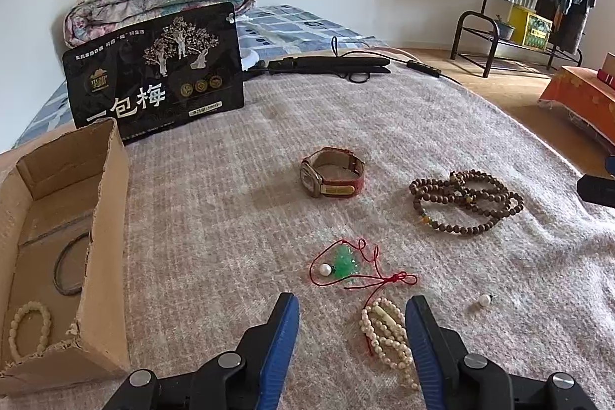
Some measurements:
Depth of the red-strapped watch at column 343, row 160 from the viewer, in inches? About 11.7 inches.
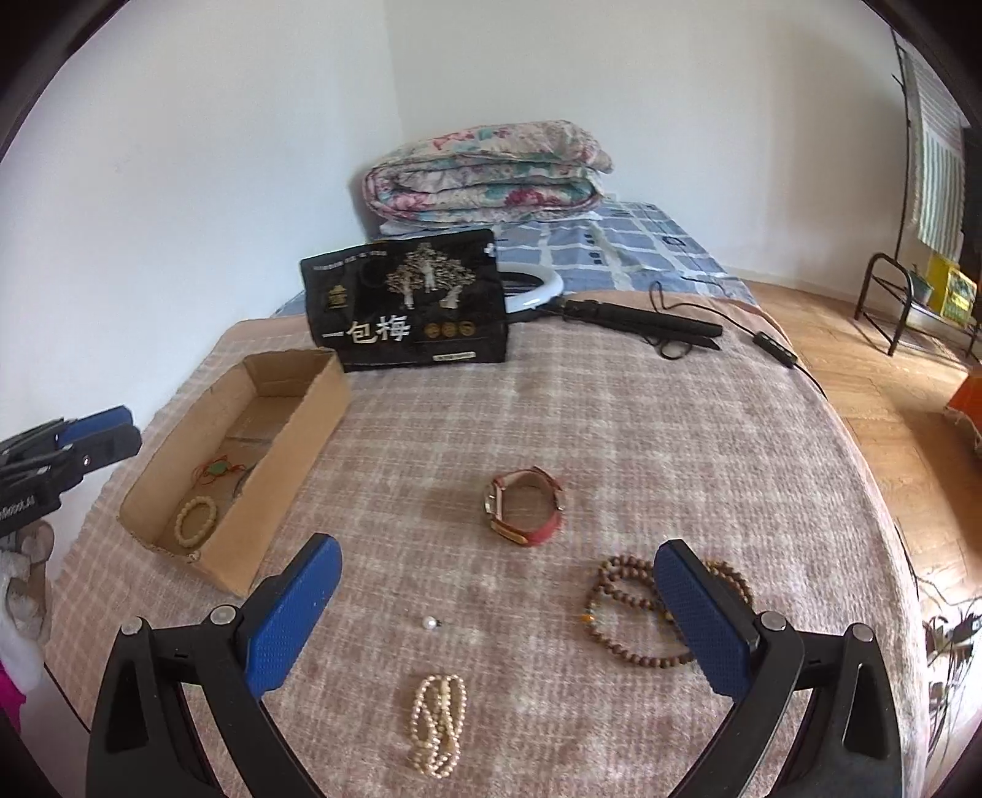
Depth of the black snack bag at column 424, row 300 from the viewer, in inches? About 15.6 inches.
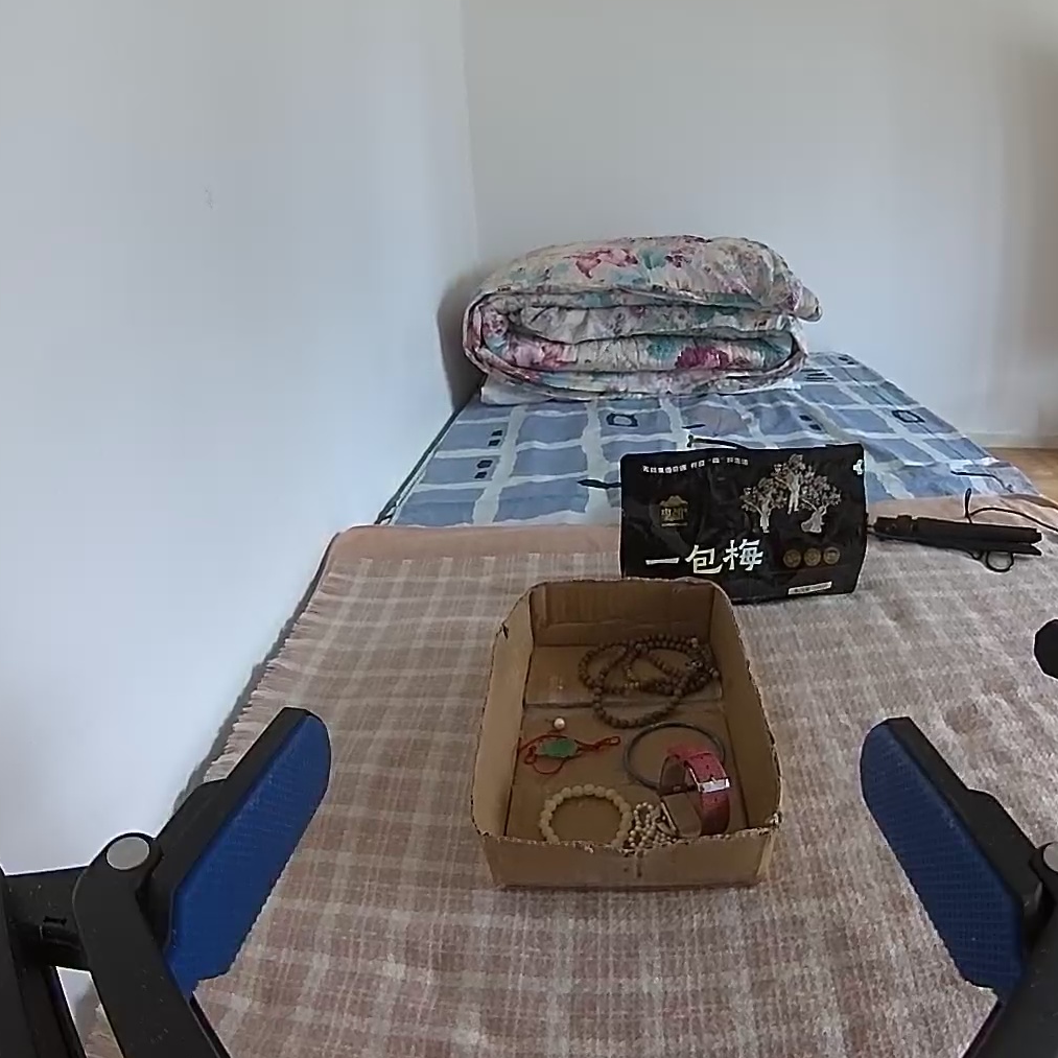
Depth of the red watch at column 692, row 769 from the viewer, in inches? About 13.7 inches.
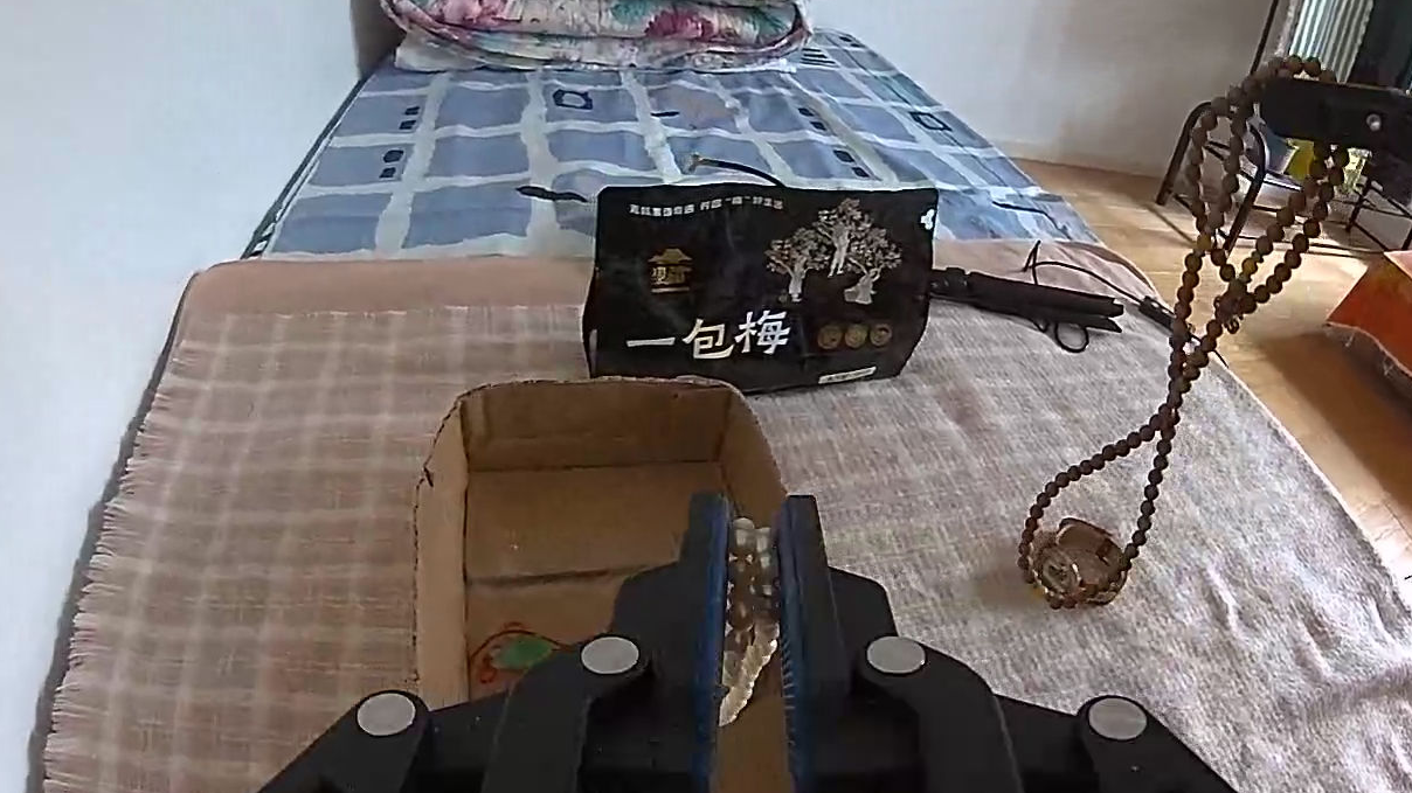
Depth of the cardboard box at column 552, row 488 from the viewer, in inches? About 15.8 inches.
